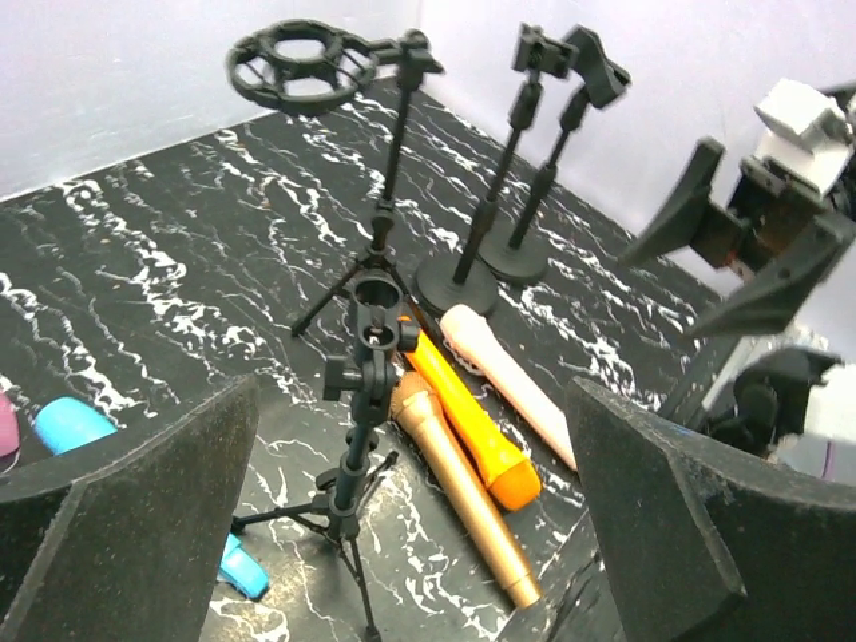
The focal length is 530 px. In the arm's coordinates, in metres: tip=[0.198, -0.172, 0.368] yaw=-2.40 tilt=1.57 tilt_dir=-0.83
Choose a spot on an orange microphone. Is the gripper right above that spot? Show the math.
Orange microphone: at (506, 471)
Going straight down, the gripper lands at: (316, 623)
Gap right in the picture ≈ 0.152 m
Gap up in the picture ≈ 0.122 m
Picture right, in the arm's axes = (cos(yaw), sin(yaw)) = (cos(-2.40), sin(-2.40)) = (-0.737, -0.675)
Picture up, in the arm's axes = (-sin(yaw), cos(yaw)) = (0.675, -0.737)
Move = gap right × picture right + gap up × picture up = 0.152 × (-0.737, -0.675) + 0.122 × (0.675, -0.737) = (-0.030, -0.193) m
Goal = tip + move = (0.198, -0.172) + (-0.030, -0.193) = (0.168, -0.365) m
Distance to move = √((-0.030)² + (-0.193)²) = 0.195 m
Lined up (within 0.02 m)? 0.195 ≥ 0.02, so no
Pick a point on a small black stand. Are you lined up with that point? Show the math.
Small black stand: at (343, 487)
Going straight down, the gripper lands at: (316, 623)
Gap right in the picture ≈ 0.000 m
Gap up in the picture ≈ 0.058 m
Picture right, in the arm's axes = (cos(yaw), sin(yaw)) = (cos(-2.40), sin(-2.40)) = (-0.737, -0.675)
Picture up, in the arm's axes = (-sin(yaw), cos(yaw)) = (0.675, -0.737)
Move = gap right × picture right + gap up × picture up = 0.000 × (-0.737, -0.675) + 0.058 × (0.675, -0.737) = (0.039, -0.043) m
Goal = tip + move = (0.198, -0.172) + (0.039, -0.043) = (0.237, -0.215) m
Distance to move = √(0.039² + (-0.043)²) = 0.058 m
Lined up (within 0.02 m)? 0.058 ≥ 0.02, so no
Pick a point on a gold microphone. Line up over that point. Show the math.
Gold microphone: at (417, 411)
Going straight down, the gripper lands at: (316, 623)
Gap right in the picture ≈ 0.071 m
Gap up in the picture ≈ 0.178 m
Picture right, in the arm's axes = (cos(yaw), sin(yaw)) = (cos(-2.40), sin(-2.40)) = (-0.737, -0.675)
Picture up, in the arm's axes = (-sin(yaw), cos(yaw)) = (0.675, -0.737)
Move = gap right × picture right + gap up × picture up = 0.071 × (-0.737, -0.675) + 0.178 × (0.675, -0.737) = (0.068, -0.179) m
Goal = tip + move = (0.198, -0.172) + (0.068, -0.179) = (0.266, -0.351) m
Distance to move = √(0.068² + (-0.179)²) = 0.191 m
Lined up already (within 0.02 m)? 0.191 ≥ 0.02, so no
